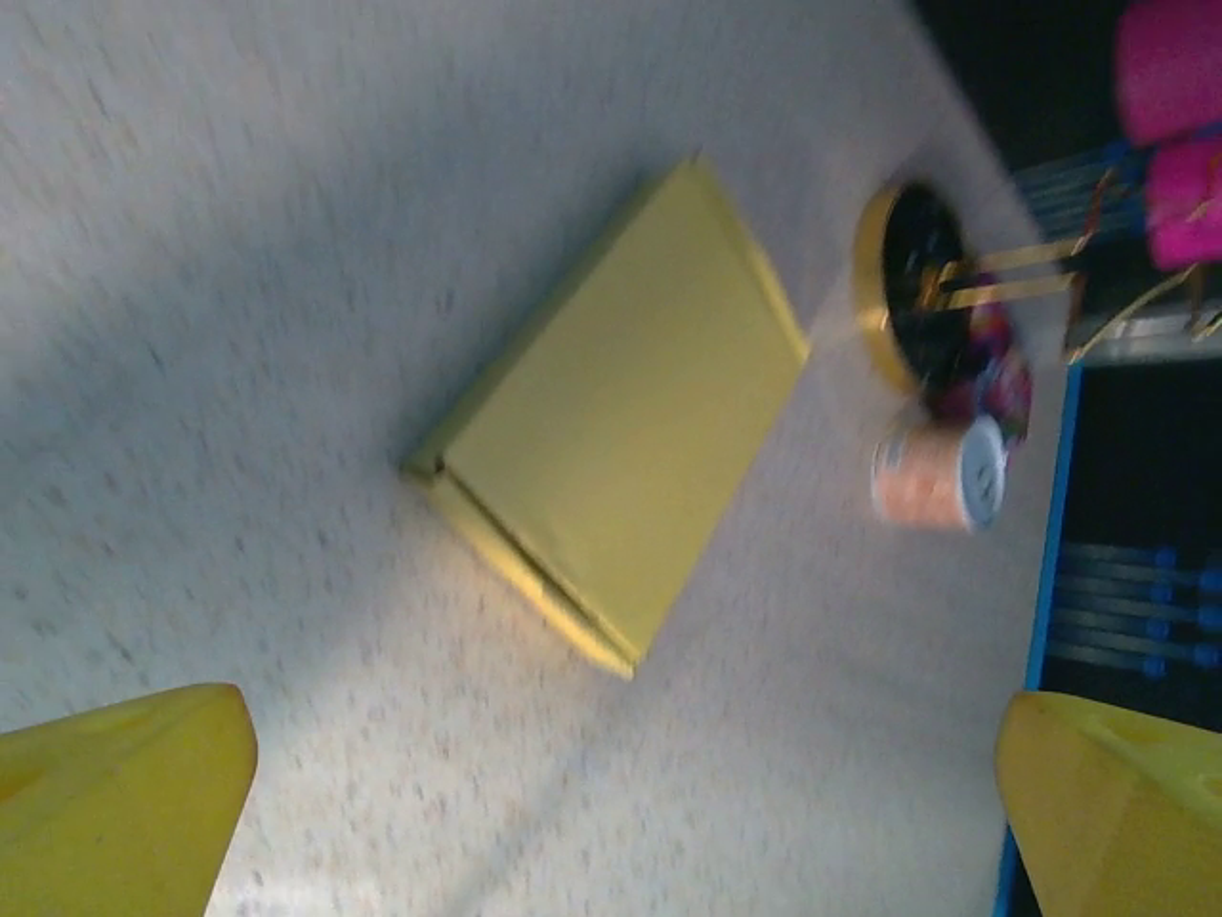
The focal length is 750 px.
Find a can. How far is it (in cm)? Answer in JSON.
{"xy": [940, 472], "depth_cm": 48.7}
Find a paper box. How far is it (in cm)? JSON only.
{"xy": [592, 459], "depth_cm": 30.6}
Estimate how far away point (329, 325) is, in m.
0.264
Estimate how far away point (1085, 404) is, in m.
0.860
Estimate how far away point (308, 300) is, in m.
0.259
